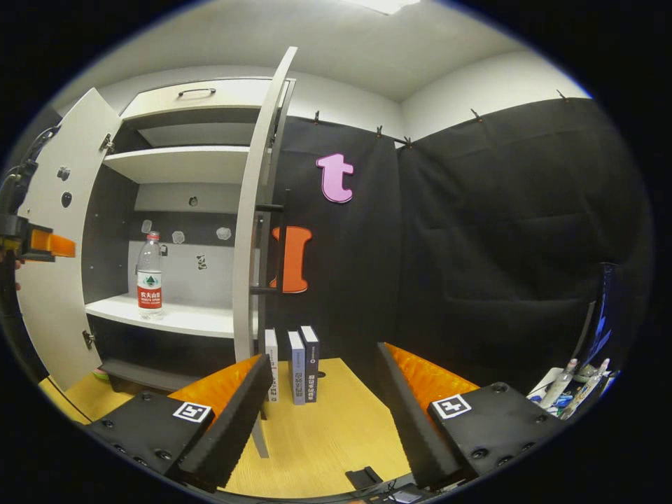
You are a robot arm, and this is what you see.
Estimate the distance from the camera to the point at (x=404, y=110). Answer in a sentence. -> The distance from the camera to the point at (x=404, y=110) comes out to 1845 mm.
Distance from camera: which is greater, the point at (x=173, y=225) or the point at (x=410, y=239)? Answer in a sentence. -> Of the point at (x=173, y=225) and the point at (x=410, y=239), the more remote from the camera is the point at (x=410, y=239).
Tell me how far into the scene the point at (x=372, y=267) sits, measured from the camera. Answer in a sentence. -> In this image, the depth of the point at (x=372, y=267) is roughly 1109 mm.
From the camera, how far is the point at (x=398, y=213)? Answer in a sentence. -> From where the picture was taken, the point at (x=398, y=213) is about 1182 mm away.
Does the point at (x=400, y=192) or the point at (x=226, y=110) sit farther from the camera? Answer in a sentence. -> Between the point at (x=400, y=192) and the point at (x=226, y=110), the greater distance from the camera belongs to the point at (x=400, y=192).
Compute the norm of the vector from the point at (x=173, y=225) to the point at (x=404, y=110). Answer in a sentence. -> The point at (x=404, y=110) lies at a distance from the point at (x=173, y=225) of about 2400 mm.
